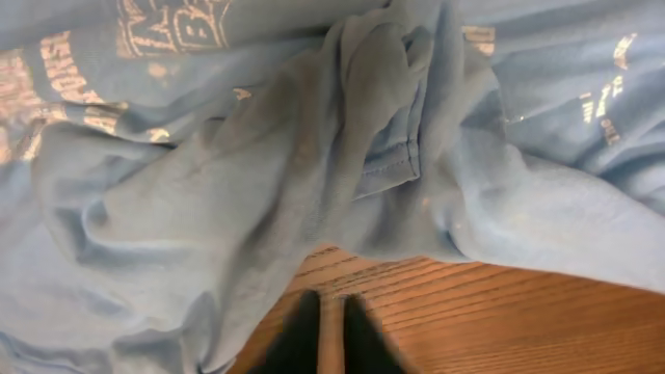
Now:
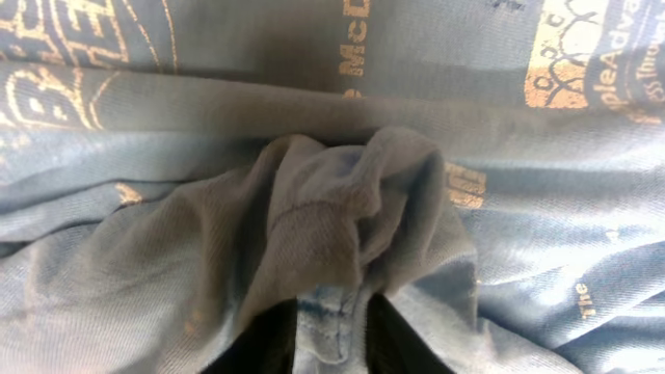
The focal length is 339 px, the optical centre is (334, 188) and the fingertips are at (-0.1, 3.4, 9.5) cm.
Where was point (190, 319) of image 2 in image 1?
[300, 154]
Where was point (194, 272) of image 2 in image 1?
[297, 124]
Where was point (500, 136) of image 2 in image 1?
out of view
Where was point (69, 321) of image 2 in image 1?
[226, 166]
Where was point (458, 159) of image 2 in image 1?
[471, 20]
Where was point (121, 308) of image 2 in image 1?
[257, 152]
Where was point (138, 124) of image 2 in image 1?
[246, 33]
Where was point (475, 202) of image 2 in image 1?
[488, 47]
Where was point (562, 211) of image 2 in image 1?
[566, 41]
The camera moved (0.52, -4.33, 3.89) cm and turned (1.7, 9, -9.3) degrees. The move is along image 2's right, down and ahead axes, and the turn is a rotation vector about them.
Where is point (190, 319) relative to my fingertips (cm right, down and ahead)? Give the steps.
Match in image 1: (300, 154)
Lens distortion: small
Corrected for the turn = (300, 154) rotated by (-1.7, -9, 9.3) degrees = (251, 154)
Disparity in y = 154 - 319 = -165 px
Pixels from centre = 154 - 188 = -34 px
Depth = (focal length * move down - pixels from centre * move ahead) / disparity = (339 * (-4.33) - (-34) * 3.89) / (-165) = (-1467.87 - (-132.26)) / (-165) = -1335.61 / (-165) = 8.1 cm
Right of the camera = (x - centre x) * depth / focal length = (190 - 334) * 8.1 / 339 = -3.4 cm
Down from the camera = (y - centre y) * depth / focal length = (319 - 188) * 8.1 / 339 = 3.1 cm
From the fingertips = (right, down, depth) - fingertips = (-3.4, 3.1, 8.1) - (-0.1, 3.4, 9.5) = (-3.3, -0.3, -1.4) cm
Would the fingertips close on that exact spot? maybe
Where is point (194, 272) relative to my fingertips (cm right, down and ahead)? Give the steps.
Match in image 1: (297, 124)
Lens distortion: small
Corrected for the turn = (297, 124) rotated by (-1.7, -9, 9.3) degrees = (253, 123)
Disparity in y = 123 - 272 = -149 px
Pixels from centre = 123 - 188 = -65 px
Depth = (focal length * move down - pixels from centre * move ahead) / disparity = (339 * (-4.33) - (-65) * 3.89) / (-149) = (-1467.87 - (-252.85)) / (-149) = -1215.02 / (-149) = 8.2 cm
Right of the camera = (x - centre x) * depth / focal length = (194 - 334) * 8.2 / 339 = -3.4 cm
Down from the camera = (y - centre y) * depth / focal length = (272 - 188) * 8.2 / 339 = 2.0 cm
From the fingertips = (right, down, depth) - fingertips = (-3.4, 2.0, 8.2) - (-0.1, 3.4, 9.5) = (-3.3, -1.4, -1.3) cm
Would the fingertips close on that exact spot? maybe
